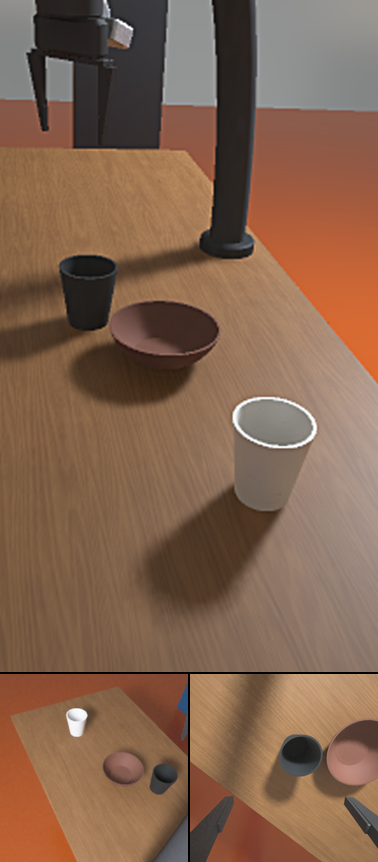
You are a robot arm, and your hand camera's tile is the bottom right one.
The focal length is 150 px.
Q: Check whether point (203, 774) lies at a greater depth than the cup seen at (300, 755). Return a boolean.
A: true
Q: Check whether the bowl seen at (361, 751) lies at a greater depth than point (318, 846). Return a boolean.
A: false
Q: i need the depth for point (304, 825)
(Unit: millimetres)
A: 408 mm or so.
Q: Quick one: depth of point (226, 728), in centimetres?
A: Somewhere near 30.7 cm.
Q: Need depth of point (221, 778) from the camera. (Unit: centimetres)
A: Maybe 34.5 cm.
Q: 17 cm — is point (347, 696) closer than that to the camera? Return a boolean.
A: false
